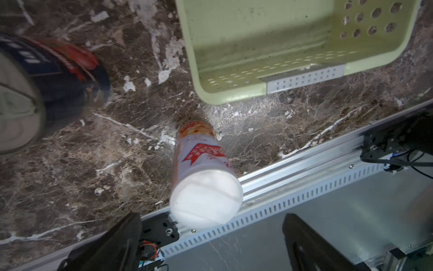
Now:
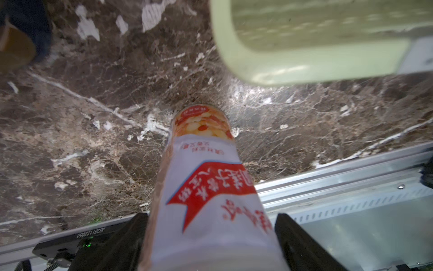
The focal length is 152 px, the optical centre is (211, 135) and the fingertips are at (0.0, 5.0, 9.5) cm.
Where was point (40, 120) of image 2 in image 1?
[94, 142]
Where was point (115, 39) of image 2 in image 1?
[143, 89]
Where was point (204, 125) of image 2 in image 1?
[197, 130]
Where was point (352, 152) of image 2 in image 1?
[304, 142]
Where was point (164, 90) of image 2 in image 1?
[171, 114]
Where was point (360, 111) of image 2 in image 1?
[298, 113]
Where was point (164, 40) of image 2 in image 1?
[170, 87]
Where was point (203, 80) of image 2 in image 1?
[194, 105]
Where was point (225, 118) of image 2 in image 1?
[210, 127]
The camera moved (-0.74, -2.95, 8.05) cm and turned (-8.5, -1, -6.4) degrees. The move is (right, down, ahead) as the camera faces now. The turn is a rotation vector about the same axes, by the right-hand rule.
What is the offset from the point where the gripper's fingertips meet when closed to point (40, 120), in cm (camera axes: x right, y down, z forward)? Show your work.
Match in image 1: (94, 142)
Lens distortion: small
Without the rotation = (94, 142) rotated by (8.5, 1, 6.4) degrees = (98, 107)
Parallax in x = 98 - 40 = 58 px
Pixels from centre = 98 - 211 = -113 px
Depth = (focal length * move right - pixels from centre * move ahead) / parallax = (152 * (-0.74) - (-113) * 8.05) / 58 = (-112.48 - (-909.65)) / 58 = 797.17 / 58 = 13.7 cm
Right of the camera ~ -15.5 cm
Down from the camera ~ -1.2 cm
Offset = (right, down, depth) - fingertips = (-15.5, -1.2, 13.7) - (0.0, 5.0, 9.5) = (-15.5, -6.2, 4.2) cm
Between the fingers? no
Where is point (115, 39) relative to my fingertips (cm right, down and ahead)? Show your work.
Match in image 1: (143, 89)
Lens distortion: small
Without the rotation = (143, 89) rotated by (8.5, 1, 6.4) degrees = (149, 56)
Parallax in x = 149 - 115 = 34 px
Pixels from centre = 149 - 211 = -62 px
Depth = (focal length * move right - pixels from centre * move ahead) / parallax = (152 * (-0.74) - (-62) * 8.05) / 34 = (-112.48 - (-499.1)) / 34 = 386.62 / 34 = 11.4 cm
Right of the camera ~ -7.2 cm
Down from the camera ~ -6.7 cm
Offset = (right, down, depth) - fingertips = (-7.2, -6.7, 11.4) - (0.0, 5.0, 9.5) = (-7.2, -11.7, 1.9) cm
Between the fingers? no
